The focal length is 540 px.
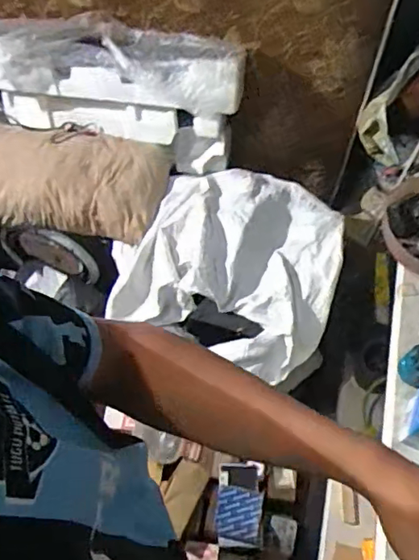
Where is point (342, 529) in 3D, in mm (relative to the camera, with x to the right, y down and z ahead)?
(323, 610, 1328)

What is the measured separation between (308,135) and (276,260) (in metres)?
0.48

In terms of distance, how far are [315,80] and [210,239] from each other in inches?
20.64

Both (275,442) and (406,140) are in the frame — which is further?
(406,140)

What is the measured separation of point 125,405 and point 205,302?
0.75m

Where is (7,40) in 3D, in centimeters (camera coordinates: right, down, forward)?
(-49.7, -59.0, 131.3)

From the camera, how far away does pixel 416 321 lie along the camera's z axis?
115.1 cm

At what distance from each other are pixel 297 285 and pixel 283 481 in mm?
552

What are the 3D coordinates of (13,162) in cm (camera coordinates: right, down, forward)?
(-51.4, -30.9, 139.7)

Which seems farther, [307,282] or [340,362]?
[340,362]

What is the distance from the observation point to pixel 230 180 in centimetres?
135.1

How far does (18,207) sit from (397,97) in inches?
39.55

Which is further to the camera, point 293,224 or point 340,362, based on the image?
point 340,362

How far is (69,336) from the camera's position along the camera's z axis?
1.259 feet

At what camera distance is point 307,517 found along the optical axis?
4.509ft

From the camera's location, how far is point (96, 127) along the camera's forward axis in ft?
4.69

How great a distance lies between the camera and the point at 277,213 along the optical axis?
4.203 feet

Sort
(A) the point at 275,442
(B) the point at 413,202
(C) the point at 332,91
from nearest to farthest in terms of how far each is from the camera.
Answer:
(A) the point at 275,442 < (B) the point at 413,202 < (C) the point at 332,91

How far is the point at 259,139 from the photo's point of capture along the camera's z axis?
1549 mm

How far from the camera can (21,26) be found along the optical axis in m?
1.33

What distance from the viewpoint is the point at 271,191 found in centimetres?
130.9

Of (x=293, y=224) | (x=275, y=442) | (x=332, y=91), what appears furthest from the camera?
(x=332, y=91)

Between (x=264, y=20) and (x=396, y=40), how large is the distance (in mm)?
330
